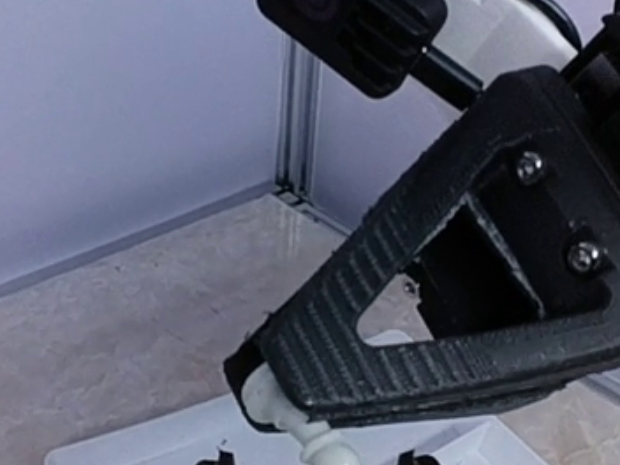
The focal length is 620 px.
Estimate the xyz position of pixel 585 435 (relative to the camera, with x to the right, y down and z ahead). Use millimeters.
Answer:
(202, 154, 415)

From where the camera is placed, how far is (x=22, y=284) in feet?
1.73

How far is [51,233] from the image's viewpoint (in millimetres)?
558

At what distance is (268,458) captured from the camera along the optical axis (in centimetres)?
39.2

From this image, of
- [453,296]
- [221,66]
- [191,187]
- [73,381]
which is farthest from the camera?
[191,187]

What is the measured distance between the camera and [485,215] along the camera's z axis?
0.403 feet

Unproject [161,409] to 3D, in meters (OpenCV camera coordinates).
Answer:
(-0.104, 0.126, 0.419)

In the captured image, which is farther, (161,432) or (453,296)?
(161,432)

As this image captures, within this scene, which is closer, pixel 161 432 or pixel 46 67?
pixel 161 432

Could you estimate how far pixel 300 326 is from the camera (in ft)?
0.32

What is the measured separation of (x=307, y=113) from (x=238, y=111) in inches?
3.34

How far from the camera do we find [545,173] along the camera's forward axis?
115mm

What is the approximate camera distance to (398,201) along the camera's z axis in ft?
0.36

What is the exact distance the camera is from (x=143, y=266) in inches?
21.86

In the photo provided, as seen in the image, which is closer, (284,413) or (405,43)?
(284,413)

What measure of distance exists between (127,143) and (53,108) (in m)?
0.09

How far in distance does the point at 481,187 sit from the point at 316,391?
5.4cm

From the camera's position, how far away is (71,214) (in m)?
0.56

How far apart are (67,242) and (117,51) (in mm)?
190

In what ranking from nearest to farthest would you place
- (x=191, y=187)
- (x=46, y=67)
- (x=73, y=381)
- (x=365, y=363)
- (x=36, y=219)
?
(x=365, y=363)
(x=73, y=381)
(x=46, y=67)
(x=36, y=219)
(x=191, y=187)

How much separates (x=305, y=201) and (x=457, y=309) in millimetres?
600

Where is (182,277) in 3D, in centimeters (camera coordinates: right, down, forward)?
(-11.3, 4.1, 54.7)
